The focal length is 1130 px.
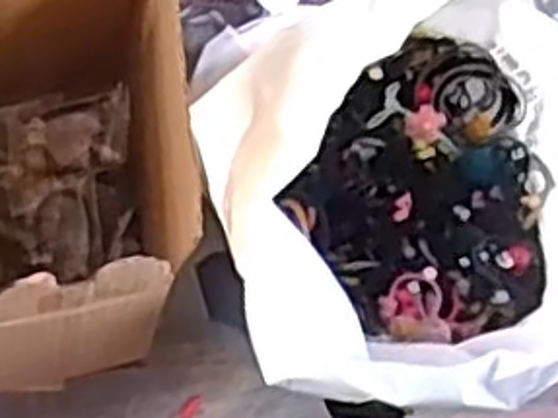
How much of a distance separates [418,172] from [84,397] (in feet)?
0.85

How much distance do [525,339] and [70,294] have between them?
0.27 metres

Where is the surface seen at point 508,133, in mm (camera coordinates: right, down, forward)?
(146, -49, 782)

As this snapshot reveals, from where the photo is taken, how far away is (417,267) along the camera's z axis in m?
0.72

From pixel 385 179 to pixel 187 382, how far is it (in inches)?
7.03

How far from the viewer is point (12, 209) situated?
0.67m

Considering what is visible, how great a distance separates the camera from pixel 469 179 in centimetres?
74.5

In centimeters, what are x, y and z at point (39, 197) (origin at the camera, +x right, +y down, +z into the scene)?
(-14.3, -0.7, 66.7)

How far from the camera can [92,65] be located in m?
0.70

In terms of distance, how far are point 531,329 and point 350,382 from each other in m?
0.13

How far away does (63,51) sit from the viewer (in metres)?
0.68

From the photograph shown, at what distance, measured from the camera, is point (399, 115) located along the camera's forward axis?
0.75 m

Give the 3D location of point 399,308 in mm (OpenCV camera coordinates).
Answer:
(72, 61, 719)

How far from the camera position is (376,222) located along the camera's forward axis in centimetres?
71.8

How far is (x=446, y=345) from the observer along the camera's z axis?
690 mm

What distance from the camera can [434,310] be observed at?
714mm
